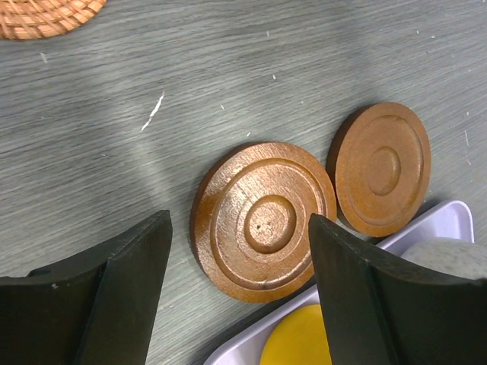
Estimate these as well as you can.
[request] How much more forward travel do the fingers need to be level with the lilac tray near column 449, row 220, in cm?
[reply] 8.1 centimeters forward.
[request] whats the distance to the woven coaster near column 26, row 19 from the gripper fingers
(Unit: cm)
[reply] I estimate 13.3 centimeters.
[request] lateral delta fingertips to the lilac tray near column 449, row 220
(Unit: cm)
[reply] Something like 21.2 centimeters right.
